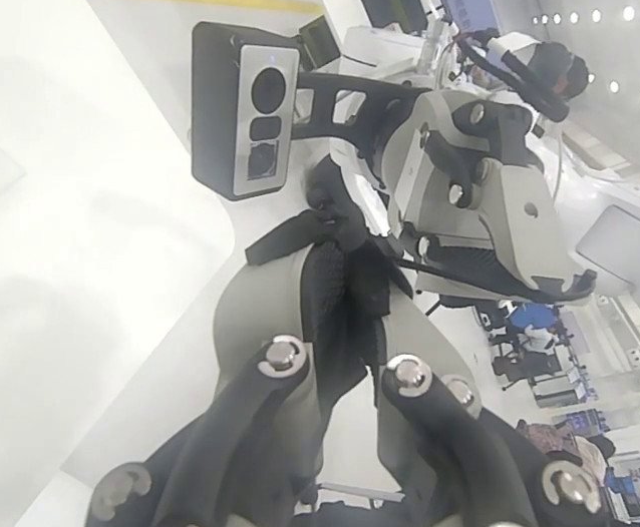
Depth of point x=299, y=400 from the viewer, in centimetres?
9.3 centimeters
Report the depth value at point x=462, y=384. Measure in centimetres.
9.2 centimeters
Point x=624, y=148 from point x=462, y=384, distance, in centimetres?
725.4 centimeters
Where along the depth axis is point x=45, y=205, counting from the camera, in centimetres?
39.4 centimeters
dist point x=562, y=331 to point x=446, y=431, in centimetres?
601.2 centimeters
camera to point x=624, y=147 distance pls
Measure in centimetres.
578.7 centimeters
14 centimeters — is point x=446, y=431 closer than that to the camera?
yes
